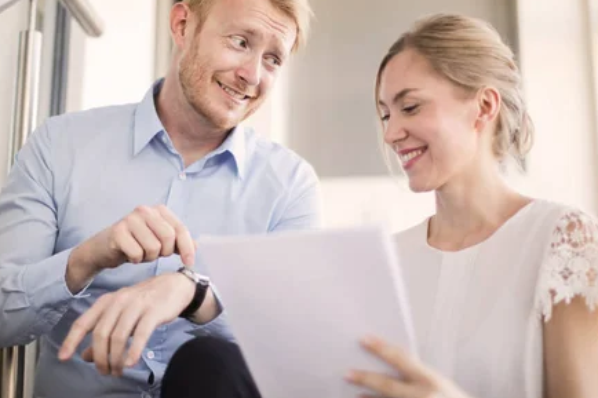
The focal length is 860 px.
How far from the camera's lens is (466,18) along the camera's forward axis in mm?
1481

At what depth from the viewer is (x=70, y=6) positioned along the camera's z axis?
1918 millimetres

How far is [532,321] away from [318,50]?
2652mm

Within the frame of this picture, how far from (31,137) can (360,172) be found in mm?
2104

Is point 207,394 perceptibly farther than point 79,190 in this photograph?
No

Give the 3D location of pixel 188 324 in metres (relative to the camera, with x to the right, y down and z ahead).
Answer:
(-0.19, 0.21, 1.45)

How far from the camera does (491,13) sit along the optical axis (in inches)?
144

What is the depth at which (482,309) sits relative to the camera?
1.29 m

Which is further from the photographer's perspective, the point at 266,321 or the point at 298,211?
the point at 298,211

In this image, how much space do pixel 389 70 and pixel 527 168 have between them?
2.02 meters

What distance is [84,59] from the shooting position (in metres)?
2.62

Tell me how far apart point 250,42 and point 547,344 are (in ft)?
2.85

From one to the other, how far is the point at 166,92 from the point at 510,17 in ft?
7.45

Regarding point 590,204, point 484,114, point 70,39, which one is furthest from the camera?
point 590,204

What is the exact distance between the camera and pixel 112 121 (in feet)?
5.40

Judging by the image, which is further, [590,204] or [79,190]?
[590,204]

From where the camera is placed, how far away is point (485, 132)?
144cm

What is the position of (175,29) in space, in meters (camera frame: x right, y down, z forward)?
(-0.26, -0.36, 1.84)

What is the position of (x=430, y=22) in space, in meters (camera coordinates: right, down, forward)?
(0.23, -0.30, 1.49)

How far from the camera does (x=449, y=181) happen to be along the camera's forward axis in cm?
141

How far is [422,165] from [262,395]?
1.77ft

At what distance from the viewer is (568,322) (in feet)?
3.79

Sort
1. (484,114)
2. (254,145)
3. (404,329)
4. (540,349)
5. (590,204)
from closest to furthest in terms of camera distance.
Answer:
(404,329), (540,349), (484,114), (254,145), (590,204)
